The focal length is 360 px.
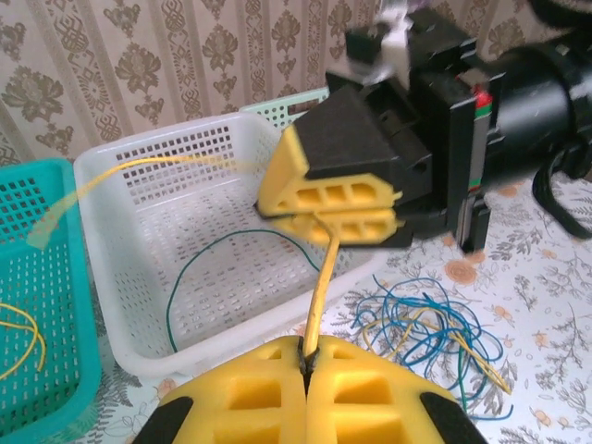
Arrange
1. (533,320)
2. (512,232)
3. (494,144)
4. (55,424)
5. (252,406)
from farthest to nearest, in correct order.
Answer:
1. (512,232)
2. (533,320)
3. (55,424)
4. (494,144)
5. (252,406)

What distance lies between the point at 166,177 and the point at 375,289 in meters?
0.34

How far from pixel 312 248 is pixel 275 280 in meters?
0.06

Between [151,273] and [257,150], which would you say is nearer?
[151,273]

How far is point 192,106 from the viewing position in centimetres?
62.7

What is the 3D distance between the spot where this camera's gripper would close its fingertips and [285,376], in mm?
24

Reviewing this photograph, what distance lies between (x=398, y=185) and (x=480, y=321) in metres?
0.35

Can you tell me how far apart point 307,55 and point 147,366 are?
659mm

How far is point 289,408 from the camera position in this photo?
6.0 centimetres

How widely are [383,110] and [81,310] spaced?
0.940 feet

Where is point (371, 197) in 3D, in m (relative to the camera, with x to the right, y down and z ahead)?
(0.029, -0.010, 0.146)

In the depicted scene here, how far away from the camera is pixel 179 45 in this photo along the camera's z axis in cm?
55.5

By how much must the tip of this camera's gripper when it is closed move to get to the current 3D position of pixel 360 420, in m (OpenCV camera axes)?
(0.008, -0.002, -0.035)

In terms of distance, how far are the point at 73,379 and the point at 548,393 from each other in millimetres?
476

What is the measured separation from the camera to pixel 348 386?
0.07 meters

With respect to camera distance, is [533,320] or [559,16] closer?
[559,16]

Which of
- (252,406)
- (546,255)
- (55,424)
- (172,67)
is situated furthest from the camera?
(172,67)

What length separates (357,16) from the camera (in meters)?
0.76

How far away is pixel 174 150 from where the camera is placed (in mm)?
520

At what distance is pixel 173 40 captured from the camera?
54.5 cm

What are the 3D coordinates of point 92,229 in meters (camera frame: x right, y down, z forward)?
(-0.211, 0.007, 0.366)

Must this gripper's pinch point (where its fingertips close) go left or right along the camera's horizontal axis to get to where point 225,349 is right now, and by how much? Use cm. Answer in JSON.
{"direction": "left", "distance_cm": 6.0}

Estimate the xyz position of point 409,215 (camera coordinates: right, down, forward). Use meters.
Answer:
(0.046, -0.003, 0.151)

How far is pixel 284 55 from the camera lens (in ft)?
2.28

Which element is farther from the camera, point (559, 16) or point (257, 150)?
point (257, 150)

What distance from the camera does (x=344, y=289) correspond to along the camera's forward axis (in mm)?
321

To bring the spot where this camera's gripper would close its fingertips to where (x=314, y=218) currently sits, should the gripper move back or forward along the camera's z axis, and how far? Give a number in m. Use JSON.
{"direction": "forward", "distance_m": 0.068}
